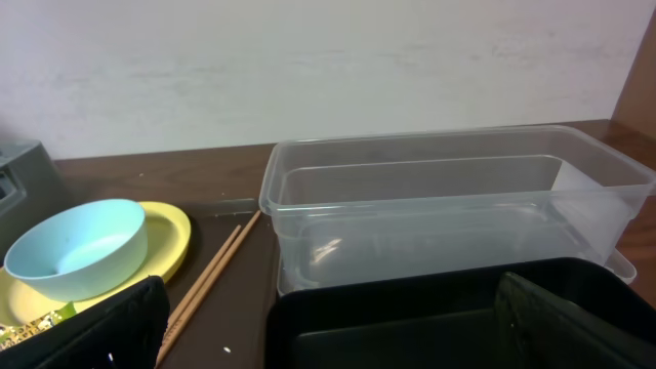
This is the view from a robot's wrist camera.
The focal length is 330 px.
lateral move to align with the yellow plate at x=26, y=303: 28.4 centimeters to the left.
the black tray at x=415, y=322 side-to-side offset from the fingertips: 7.2 centimeters to the right.
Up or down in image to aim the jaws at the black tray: Down.
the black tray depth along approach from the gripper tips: 12.5 centimeters.
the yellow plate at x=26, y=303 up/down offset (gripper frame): 16.2 centimeters down.
